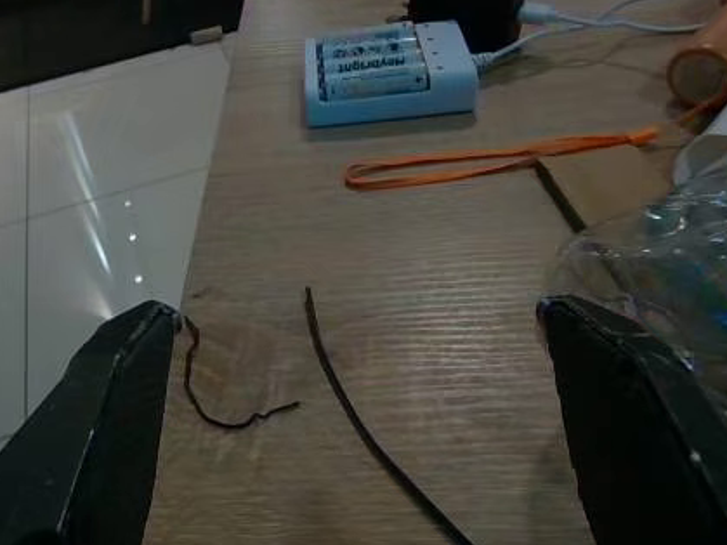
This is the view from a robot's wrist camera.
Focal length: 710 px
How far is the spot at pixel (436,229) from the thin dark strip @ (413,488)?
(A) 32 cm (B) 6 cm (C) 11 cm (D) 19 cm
(C) 11 cm
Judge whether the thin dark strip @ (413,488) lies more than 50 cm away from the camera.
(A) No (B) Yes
(A) No
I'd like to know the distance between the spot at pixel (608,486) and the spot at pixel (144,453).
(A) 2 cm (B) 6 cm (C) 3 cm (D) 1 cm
(B) 6 cm
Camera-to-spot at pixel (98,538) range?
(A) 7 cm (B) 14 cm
(A) 7 cm
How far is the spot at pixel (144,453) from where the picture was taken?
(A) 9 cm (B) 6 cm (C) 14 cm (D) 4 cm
(A) 9 cm
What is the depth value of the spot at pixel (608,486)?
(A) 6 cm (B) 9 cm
(B) 9 cm
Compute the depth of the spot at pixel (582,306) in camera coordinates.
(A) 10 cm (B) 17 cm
(A) 10 cm
